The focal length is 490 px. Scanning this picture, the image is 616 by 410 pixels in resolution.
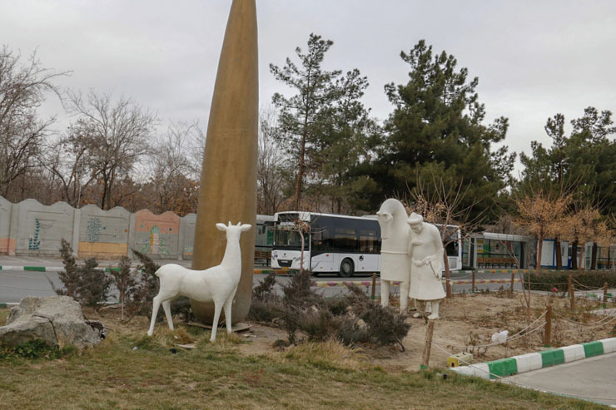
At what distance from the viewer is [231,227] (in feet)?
25.2

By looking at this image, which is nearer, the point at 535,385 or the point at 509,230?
the point at 535,385

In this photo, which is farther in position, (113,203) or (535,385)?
(113,203)

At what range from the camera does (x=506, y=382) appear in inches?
238

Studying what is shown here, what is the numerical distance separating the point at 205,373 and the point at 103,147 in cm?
2854

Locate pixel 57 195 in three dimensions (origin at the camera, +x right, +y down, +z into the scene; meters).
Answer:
(-19.88, -0.73, 39.16)

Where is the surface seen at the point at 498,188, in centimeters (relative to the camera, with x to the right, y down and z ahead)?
(1165, -102, 3027)

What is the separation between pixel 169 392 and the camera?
4.79 m

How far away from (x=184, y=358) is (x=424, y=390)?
2.95m

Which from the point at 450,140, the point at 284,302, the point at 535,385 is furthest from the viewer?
the point at 450,140

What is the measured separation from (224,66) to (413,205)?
52.9 feet

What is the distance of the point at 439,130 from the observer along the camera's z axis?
28844mm

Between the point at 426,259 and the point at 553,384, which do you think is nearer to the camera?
the point at 553,384

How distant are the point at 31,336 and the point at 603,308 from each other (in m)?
14.6

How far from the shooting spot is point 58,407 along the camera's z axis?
13.6 ft

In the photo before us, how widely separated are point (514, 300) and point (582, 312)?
9.32 ft

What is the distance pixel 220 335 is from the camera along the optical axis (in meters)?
7.54

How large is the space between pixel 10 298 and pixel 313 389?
8.71 metres

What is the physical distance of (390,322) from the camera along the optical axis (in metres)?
7.46

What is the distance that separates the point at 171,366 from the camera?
5.80 m

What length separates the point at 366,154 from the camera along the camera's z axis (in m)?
31.3

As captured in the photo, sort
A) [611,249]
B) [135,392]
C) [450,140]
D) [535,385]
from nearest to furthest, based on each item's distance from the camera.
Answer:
[135,392] < [535,385] < [450,140] < [611,249]

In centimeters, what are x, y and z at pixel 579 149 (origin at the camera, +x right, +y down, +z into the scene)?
(1837, -377, 3341)
